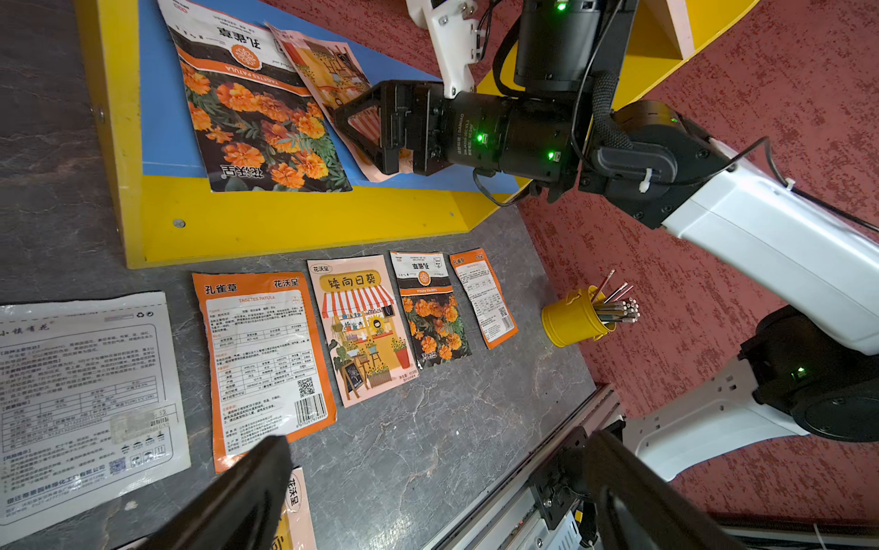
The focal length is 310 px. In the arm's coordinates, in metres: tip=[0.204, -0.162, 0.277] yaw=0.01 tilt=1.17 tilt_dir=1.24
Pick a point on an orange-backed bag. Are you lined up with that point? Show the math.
Orange-backed bag: at (270, 379)
Going straight down, the gripper lands at: (248, 474)
Offset right in the picture ≈ -0.003 m
Offset up in the picture ≈ 0.076 m
Picture right, in the arm's axes = (cos(yaw), sin(yaw)) = (cos(0.01), sin(0.01)) = (1.000, 0.010)
Picture up, in the arm's axes = (-sin(yaw), cos(yaw)) = (-0.010, 1.000)
Move = offset right · picture right + offset up · picture up = -0.003 · (1.000, 0.010) + 0.076 · (-0.010, 1.000) = (-0.004, 0.076) m
Goal = tip + move = (0.204, -0.162) + (-0.004, 0.076) = (0.200, -0.086) m
Length of the move = √((-0.004)² + 0.076²) = 0.076 m
Lined up (within 0.02 m)? 0.076 ≥ 0.02, so no
